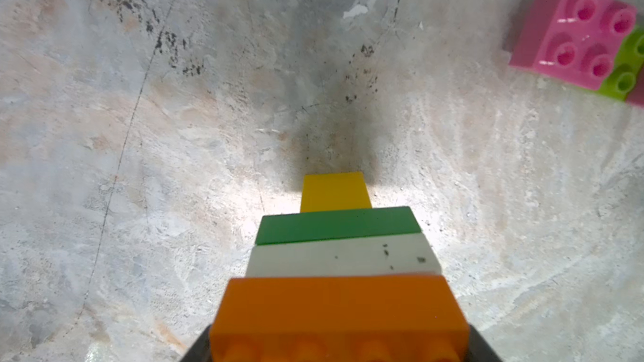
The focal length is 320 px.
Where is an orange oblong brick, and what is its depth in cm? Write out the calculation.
Pixel: (348, 341)
Endpoints: (212, 356), (464, 351)
Apparent size = √((464 − 212)² + (356 − 351)²) = 252 px
Real size ≈ 6.3 cm
Depth = focal length × real size ÷ apparent size = 320 × 6.3 ÷ 252 = 8.0 cm
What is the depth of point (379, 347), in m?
0.08
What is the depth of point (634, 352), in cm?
23.3
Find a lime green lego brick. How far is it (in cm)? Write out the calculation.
Pixel: (338, 224)
Endpoints: (258, 230), (415, 218)
Apparent size = √((415 − 258)² + (230 − 218)²) = 157 px
Real size ≈ 6.1 cm
Depth = focal length × real size ÷ apparent size = 320 × 6.1 ÷ 157 = 12.4 cm
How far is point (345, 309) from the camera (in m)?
0.08
